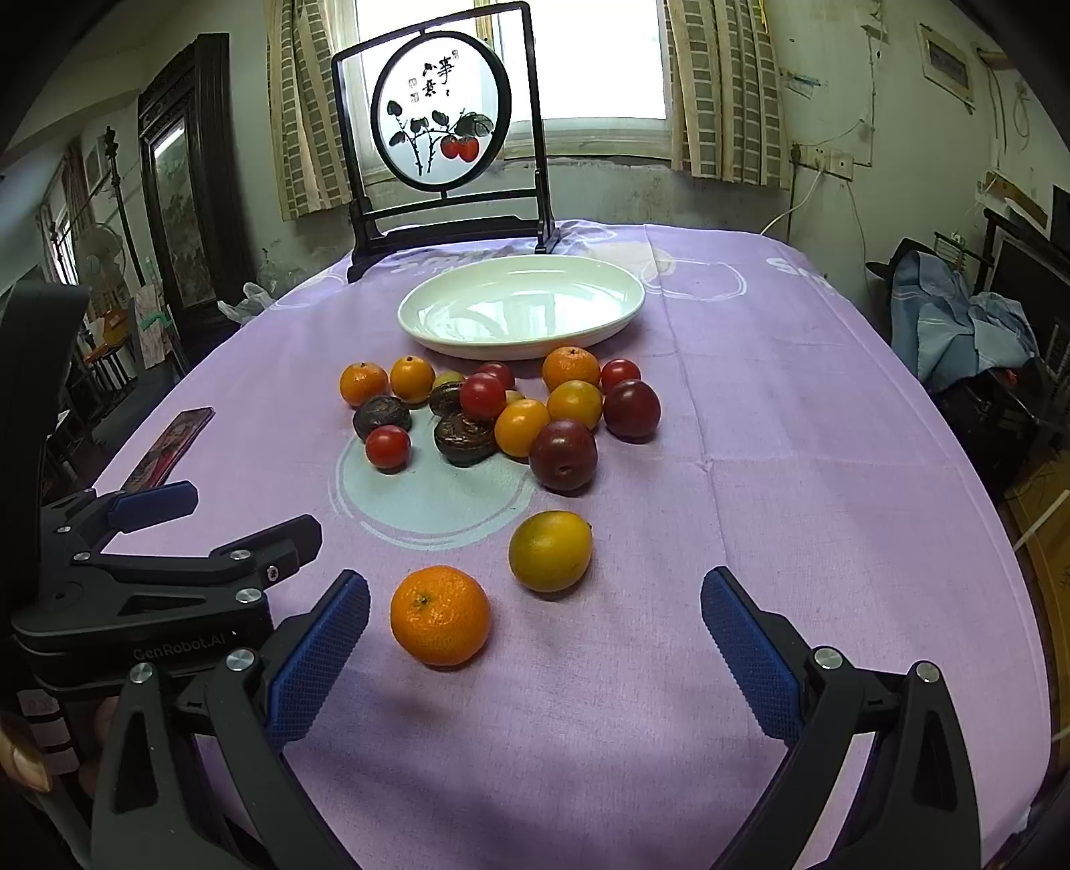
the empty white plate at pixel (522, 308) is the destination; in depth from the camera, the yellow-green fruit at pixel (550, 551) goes farther
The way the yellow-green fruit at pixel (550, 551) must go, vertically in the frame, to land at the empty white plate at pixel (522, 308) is up.
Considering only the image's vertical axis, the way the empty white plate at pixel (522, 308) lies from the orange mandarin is up.
